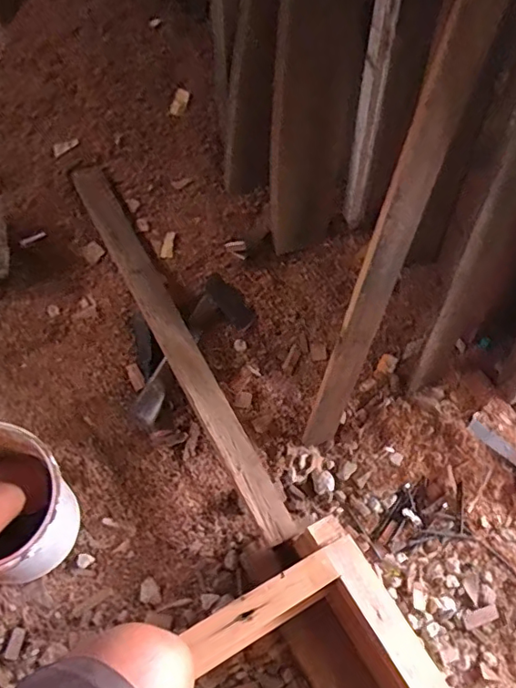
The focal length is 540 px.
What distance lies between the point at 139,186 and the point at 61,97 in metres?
0.198

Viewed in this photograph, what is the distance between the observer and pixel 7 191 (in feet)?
3.281

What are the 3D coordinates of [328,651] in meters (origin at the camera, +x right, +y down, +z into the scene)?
(0.099, 0.435, 0.709)

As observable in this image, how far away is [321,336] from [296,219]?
21.9 centimetres

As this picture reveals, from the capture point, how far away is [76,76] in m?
0.983

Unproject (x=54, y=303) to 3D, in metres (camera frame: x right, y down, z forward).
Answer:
(-0.340, -0.061, 0.919)

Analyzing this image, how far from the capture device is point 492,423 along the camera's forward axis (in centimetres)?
93.1

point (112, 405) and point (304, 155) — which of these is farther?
point (304, 155)

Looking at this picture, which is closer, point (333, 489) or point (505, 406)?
point (333, 489)

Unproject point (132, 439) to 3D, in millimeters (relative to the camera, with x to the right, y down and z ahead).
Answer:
(-203, 157, 857)

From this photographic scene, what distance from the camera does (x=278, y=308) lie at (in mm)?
980

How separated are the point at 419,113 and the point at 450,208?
36.0 centimetres

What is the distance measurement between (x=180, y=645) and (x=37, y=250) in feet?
2.338

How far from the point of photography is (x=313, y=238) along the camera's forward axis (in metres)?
1.027

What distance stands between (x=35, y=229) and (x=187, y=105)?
334 millimetres

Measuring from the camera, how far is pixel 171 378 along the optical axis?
2.834 ft

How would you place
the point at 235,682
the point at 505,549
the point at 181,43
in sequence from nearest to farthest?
1. the point at 235,682
2. the point at 505,549
3. the point at 181,43

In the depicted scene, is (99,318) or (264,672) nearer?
(264,672)

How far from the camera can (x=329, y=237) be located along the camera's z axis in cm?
103.8

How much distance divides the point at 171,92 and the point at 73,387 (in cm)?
51.7

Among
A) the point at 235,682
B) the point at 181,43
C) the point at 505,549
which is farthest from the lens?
the point at 181,43

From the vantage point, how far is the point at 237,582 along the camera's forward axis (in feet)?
2.519

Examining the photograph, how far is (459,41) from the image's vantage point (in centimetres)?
62.8
